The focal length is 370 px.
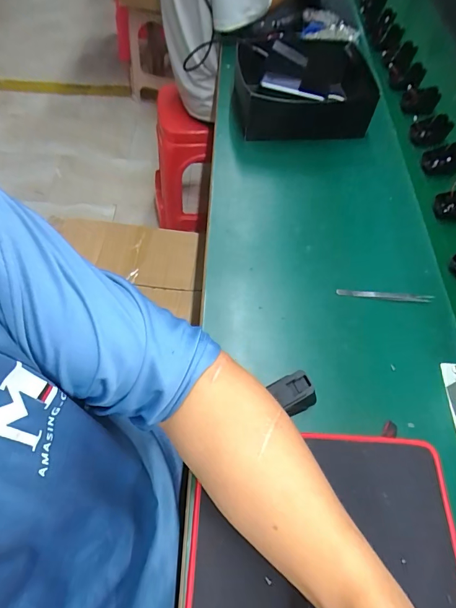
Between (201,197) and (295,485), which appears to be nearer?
(295,485)

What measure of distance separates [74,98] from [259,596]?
2002 millimetres

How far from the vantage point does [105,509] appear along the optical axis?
0.322 metres

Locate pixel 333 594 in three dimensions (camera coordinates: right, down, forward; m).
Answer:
(0.063, 0.174, 0.221)

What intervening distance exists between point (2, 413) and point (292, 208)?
1.646 ft

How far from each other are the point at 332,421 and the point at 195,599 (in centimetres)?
22.4

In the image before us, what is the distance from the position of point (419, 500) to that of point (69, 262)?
16.36 inches

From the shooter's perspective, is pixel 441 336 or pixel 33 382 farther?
pixel 441 336

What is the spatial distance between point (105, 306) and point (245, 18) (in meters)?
0.853

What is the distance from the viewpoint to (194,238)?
95.2 cm

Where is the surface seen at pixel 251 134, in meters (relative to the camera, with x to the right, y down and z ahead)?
(0.043, -0.303, 0.661)

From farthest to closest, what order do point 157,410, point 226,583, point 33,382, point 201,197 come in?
1. point 201,197
2. point 226,583
3. point 157,410
4. point 33,382

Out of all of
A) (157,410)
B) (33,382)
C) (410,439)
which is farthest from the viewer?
(410,439)

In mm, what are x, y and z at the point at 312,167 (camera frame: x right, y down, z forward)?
(149, -241, 651)

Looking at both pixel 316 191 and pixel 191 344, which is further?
pixel 316 191

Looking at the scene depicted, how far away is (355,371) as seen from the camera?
0.469 metres

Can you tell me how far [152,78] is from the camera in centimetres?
150.7

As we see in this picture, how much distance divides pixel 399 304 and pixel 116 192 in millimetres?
1328

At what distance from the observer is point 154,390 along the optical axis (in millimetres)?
291

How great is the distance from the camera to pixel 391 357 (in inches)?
18.66

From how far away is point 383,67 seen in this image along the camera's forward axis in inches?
30.93

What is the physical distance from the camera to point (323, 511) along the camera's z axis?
0.822 ft

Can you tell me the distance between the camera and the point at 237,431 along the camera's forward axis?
0.938 ft
